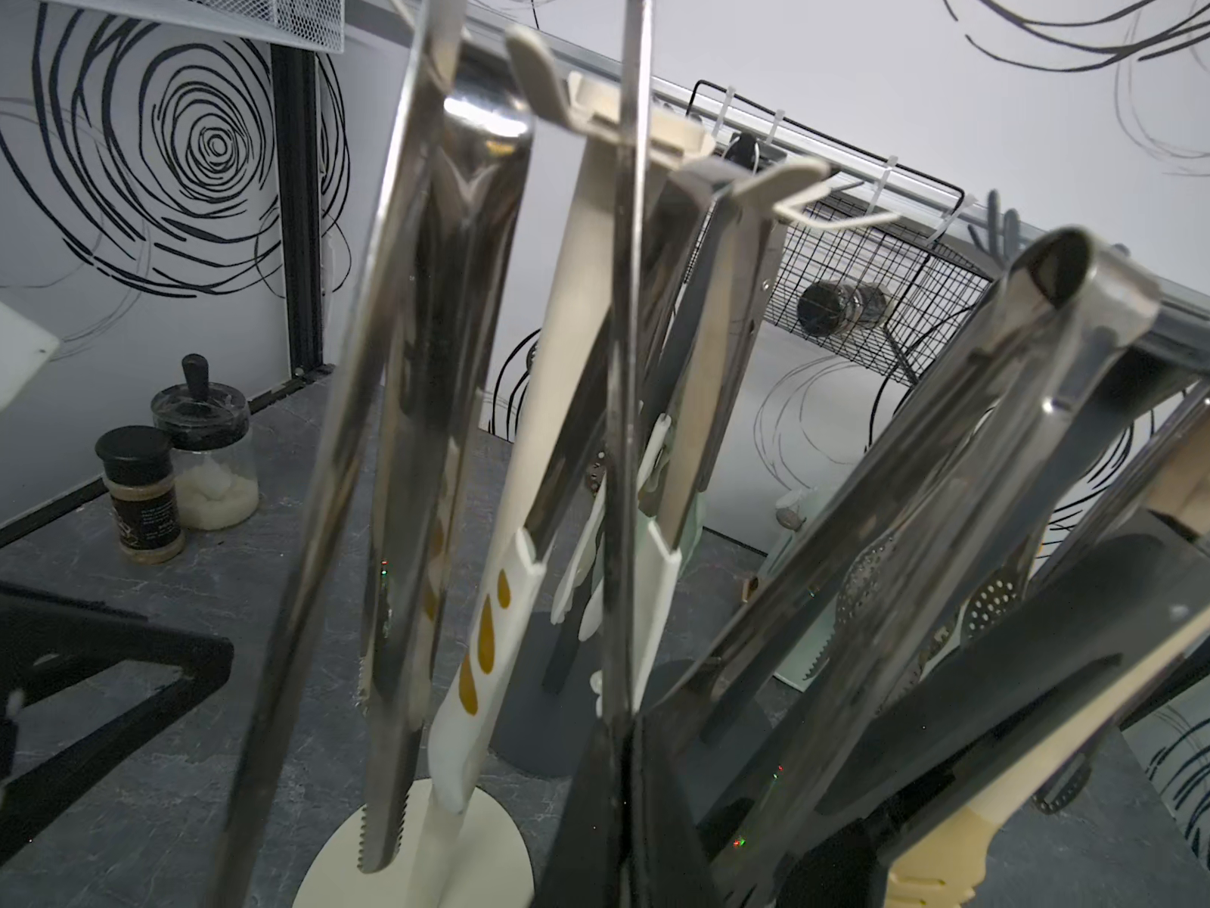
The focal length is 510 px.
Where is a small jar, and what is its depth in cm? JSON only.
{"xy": [131, 449], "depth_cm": 37.1}
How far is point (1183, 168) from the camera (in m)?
0.437
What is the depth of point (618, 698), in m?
0.092
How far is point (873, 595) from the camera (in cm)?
12.3
